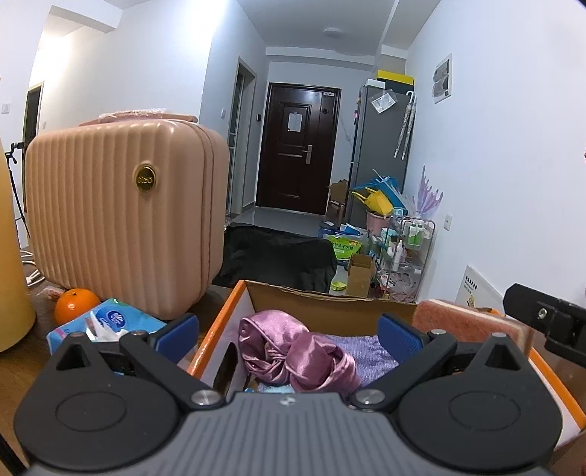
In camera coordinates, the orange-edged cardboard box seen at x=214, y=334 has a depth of 207 mm.
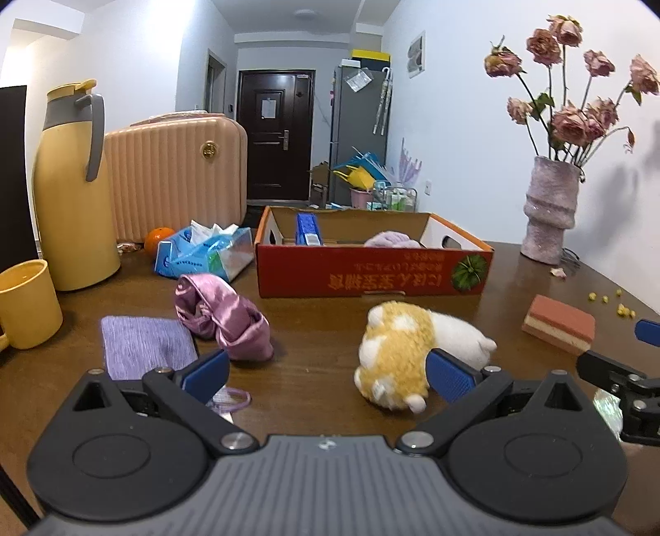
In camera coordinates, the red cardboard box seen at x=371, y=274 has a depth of 387 mm.
